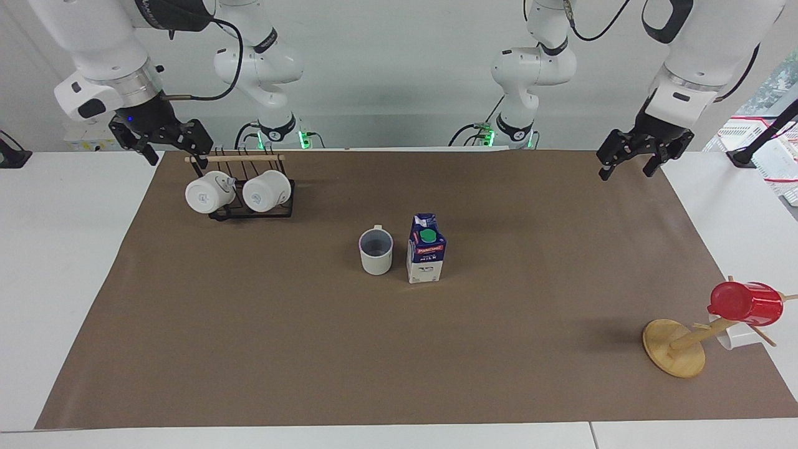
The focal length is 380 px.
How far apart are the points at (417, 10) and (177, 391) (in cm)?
147.7
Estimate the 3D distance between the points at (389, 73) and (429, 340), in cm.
125.4
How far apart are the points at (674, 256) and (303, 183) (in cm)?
105.9
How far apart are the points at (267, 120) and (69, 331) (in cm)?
76.0
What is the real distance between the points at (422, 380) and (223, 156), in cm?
72.7
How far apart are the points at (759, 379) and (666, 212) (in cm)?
46.2
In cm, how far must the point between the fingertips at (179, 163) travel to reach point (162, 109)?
14.5
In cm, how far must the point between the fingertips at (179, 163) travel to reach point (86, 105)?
20.4
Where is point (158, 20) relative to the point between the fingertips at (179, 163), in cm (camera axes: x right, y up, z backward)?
7.5, 16.6, 18.4
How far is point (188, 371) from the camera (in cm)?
83.3
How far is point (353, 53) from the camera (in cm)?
162.7
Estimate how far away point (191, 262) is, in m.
0.99
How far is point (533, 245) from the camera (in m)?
1.04
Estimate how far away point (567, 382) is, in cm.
83.6
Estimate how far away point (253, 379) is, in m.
0.82
